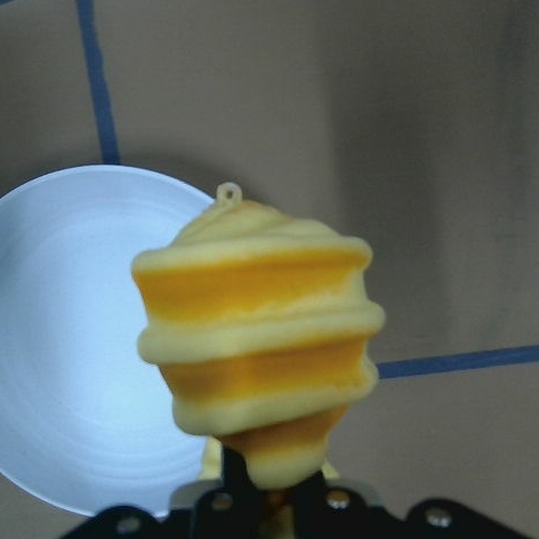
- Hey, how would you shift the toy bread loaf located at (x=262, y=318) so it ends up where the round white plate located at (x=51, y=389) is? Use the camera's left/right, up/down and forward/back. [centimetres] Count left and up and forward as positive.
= [11.3, -6.3, 20.5]
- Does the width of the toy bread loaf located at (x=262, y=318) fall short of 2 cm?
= No.
